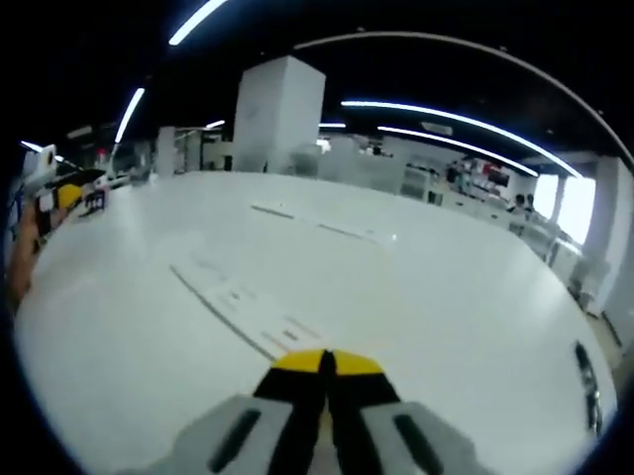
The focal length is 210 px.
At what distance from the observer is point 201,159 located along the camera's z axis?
170.84 inches

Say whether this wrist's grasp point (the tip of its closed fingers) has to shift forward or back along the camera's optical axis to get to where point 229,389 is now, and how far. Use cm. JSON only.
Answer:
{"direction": "back", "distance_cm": 4.2}

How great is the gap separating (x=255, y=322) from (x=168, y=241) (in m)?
0.198

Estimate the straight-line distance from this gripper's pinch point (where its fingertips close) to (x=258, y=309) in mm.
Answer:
66

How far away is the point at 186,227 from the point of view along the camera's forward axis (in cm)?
28.1

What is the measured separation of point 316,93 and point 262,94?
0.932 m

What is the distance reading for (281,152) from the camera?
2.594 meters

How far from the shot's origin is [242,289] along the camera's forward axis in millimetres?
169

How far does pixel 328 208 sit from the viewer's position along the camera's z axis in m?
0.453

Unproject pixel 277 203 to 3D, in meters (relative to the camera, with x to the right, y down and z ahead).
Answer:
(-0.103, -0.108, 0.453)

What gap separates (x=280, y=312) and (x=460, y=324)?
156 mm

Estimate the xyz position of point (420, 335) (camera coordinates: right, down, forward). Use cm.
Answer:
(7.4, 6.5, 13.8)

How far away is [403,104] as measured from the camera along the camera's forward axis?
3365 millimetres

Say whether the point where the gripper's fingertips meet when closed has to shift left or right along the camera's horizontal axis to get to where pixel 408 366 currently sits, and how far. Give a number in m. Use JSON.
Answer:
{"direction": "right", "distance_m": 0.044}

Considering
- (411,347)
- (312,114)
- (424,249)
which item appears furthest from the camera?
(312,114)

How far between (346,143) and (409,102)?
256.9cm

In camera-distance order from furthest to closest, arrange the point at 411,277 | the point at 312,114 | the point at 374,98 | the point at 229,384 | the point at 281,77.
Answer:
the point at 374,98
the point at 312,114
the point at 281,77
the point at 411,277
the point at 229,384

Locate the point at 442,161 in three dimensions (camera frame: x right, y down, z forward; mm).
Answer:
(2753, -2087, 3950)

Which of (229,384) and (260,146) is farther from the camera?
(260,146)

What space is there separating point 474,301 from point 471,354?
8.9cm

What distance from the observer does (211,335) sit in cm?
11.7

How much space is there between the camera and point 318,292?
180 mm

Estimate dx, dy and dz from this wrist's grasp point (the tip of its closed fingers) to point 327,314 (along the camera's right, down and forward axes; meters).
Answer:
(-0.008, -0.007, 0.027)

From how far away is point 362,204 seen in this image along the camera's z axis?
537 millimetres

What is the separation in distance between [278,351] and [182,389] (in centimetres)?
6.6

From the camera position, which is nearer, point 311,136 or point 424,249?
point 424,249

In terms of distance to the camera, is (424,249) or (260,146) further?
(260,146)
